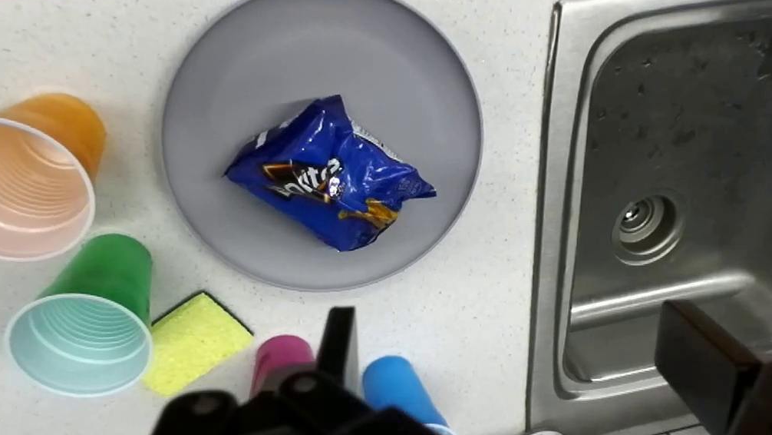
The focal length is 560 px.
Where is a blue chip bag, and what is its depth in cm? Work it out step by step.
Location: (337, 176)
Endpoints: (292, 220), (372, 137)
Apparent size = √((372 − 292)² + (220 − 137)²) = 115 px
Actual size ≈ 9.3 cm
Depth = focal length × actual size ÷ apparent size = 560 × 9.3 ÷ 115 = 45.3 cm
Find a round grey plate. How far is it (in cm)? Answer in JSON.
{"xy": [420, 84], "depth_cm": 46.1}
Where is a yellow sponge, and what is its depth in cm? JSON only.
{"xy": [194, 347], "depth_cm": 52.8}
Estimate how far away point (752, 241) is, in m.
0.80
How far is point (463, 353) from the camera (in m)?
0.63
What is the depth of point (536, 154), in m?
0.52
